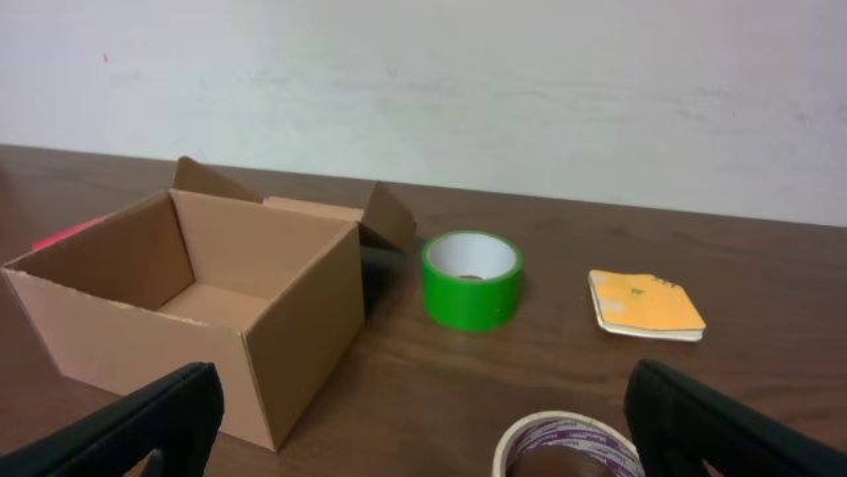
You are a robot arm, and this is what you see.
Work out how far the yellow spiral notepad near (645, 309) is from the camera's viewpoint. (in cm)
36.0 centimeters or so.
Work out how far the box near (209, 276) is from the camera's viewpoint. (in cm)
41.2 centimeters or so.
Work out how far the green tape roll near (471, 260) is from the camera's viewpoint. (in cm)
42.0 centimeters or so.
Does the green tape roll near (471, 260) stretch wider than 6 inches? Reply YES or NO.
NO.
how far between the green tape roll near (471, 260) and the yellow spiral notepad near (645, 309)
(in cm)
Estimated: 15.6 centimeters.
